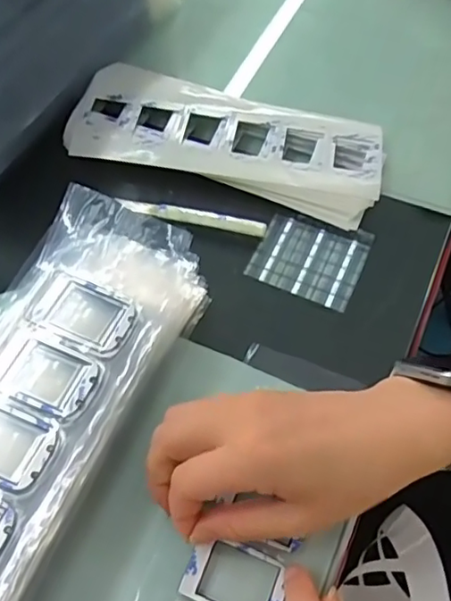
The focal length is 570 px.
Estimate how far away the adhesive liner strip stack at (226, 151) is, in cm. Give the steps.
Opposite edges: (78, 101), (381, 184)
Physical size ≈ 24.3 cm
Size in the image = √((381 - 78)² + (184 - 101)²) = 314 px
Distance from the camera = focal length · physical size / size in the image = 570 · 24.3 / 314 = 44.1 cm
